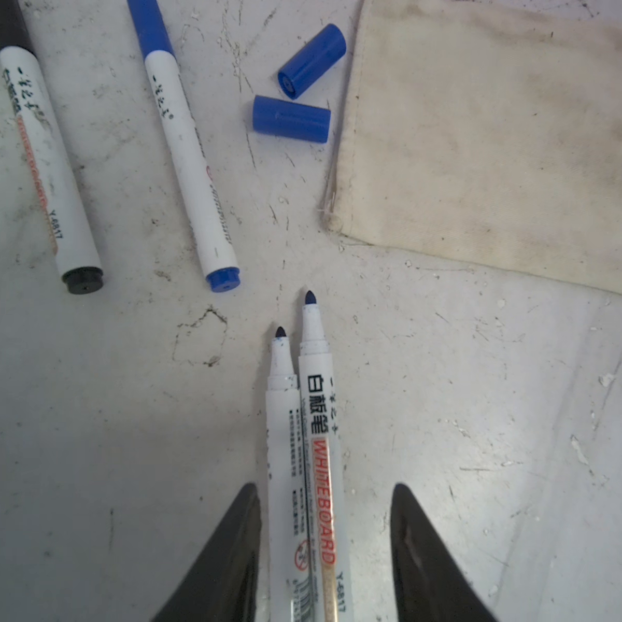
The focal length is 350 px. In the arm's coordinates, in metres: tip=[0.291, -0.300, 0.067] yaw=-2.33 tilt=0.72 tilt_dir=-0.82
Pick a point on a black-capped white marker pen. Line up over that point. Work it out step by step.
Black-capped white marker pen: pixel (39, 161)
Where the gripper would land: (320, 481)
Gap right in the image ≈ -0.112 m
Gap up in the image ≈ 0.112 m
Image right, in the arm's axes = (cos(yaw), sin(yaw)) = (cos(-2.33), sin(-2.33)) = (-0.688, -0.725)
Image up, in the arm's axes = (-sin(yaw), cos(yaw)) = (0.725, -0.688)
Move = gap right * image right + gap up * image up = -0.112 * (-0.688, -0.725) + 0.112 * (0.725, -0.688) = (0.158, 0.004) m
New position = tip + move = (0.291, -0.300) + (0.158, 0.004) = (0.449, -0.296) m
Distance to move = sqrt(0.158^2 + 0.004^2) = 0.158 m
Lined up already (within 0.02 m)? 0.158 >= 0.02, so no
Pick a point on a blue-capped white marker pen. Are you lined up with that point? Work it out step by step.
Blue-capped white marker pen: pixel (185, 156)
Where the gripper would land: (320, 481)
Gap right in the image ≈ -0.056 m
Gap up in the image ≈ 0.119 m
Image right, in the arm's axes = (cos(yaw), sin(yaw)) = (cos(-2.33), sin(-2.33)) = (-0.688, -0.725)
Image up, in the arm's axes = (-sin(yaw), cos(yaw)) = (0.725, -0.688)
Move = gap right * image right + gap up * image up = -0.056 * (-0.688, -0.725) + 0.119 * (0.725, -0.688) = (0.125, -0.041) m
New position = tip + move = (0.291, -0.300) + (0.125, -0.041) = (0.416, -0.341) m
Distance to move = sqrt(0.125^2 + (-0.041)^2) = 0.132 m
Lined up (within 0.02 m)? 0.132 >= 0.02, so no
